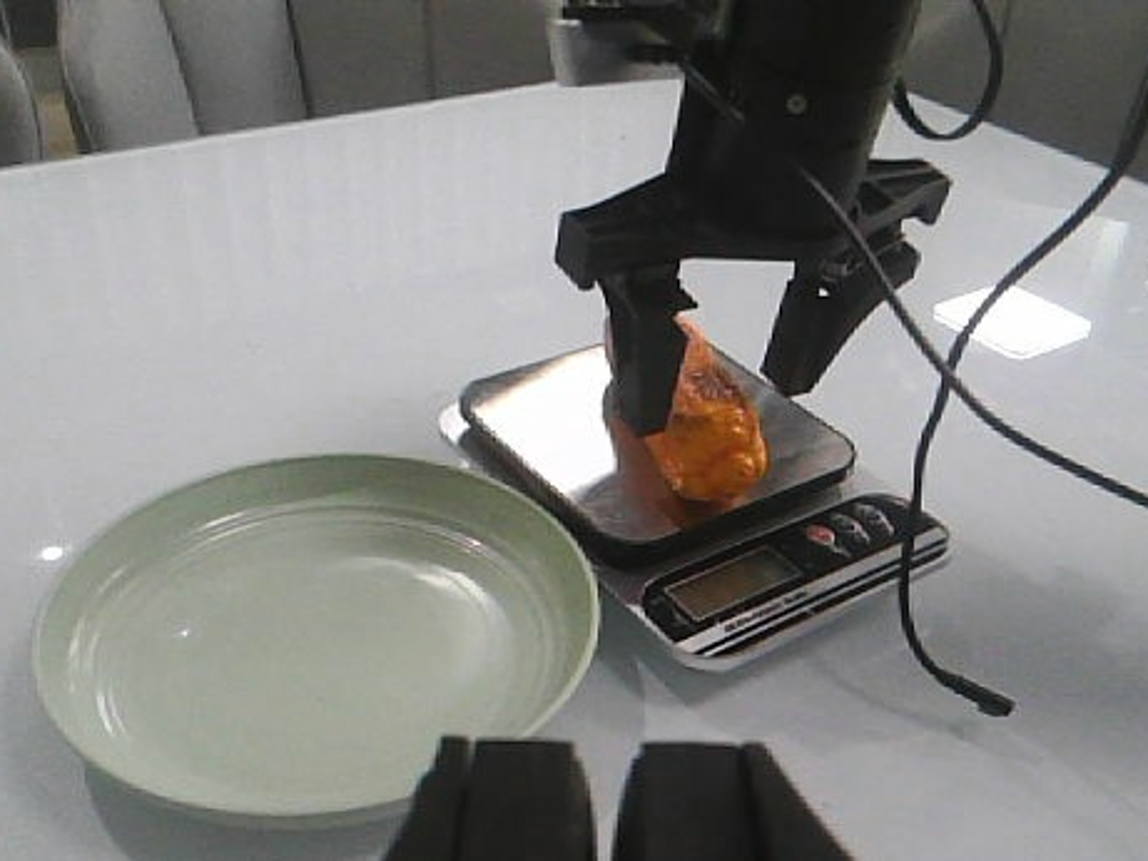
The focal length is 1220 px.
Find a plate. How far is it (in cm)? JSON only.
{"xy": [265, 648], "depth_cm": 45.5}
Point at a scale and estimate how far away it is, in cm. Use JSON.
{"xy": [740, 578], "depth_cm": 47.7}
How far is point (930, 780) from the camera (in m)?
0.432
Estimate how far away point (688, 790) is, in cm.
10.4
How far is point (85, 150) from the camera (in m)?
1.030
